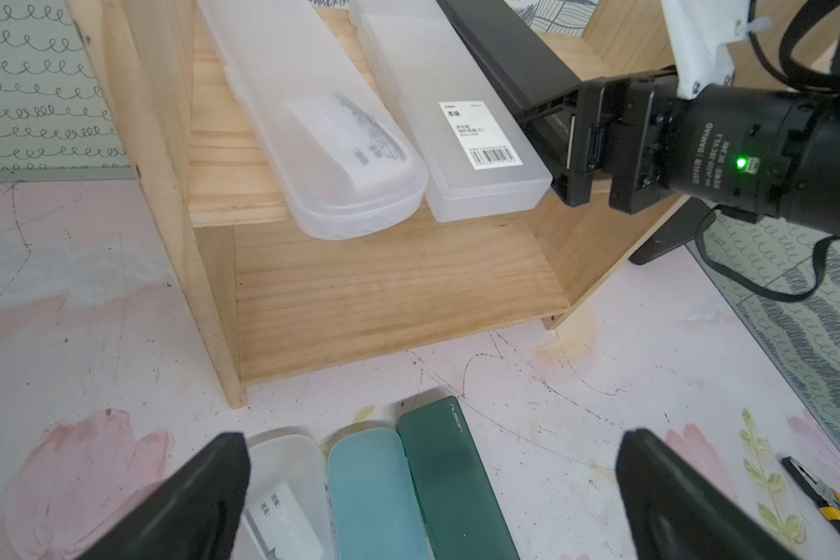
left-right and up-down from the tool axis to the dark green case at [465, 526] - 3.0 centimetres to the right / 30.1 centimetres down.
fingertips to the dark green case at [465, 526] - 33.5 centimetres.
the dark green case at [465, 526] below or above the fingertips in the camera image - Below.
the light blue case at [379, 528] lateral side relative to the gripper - Left.
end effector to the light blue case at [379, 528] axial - 13.9 centimetres.
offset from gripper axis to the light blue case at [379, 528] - 4.7 centimetres to the left / 29.3 centimetres down.
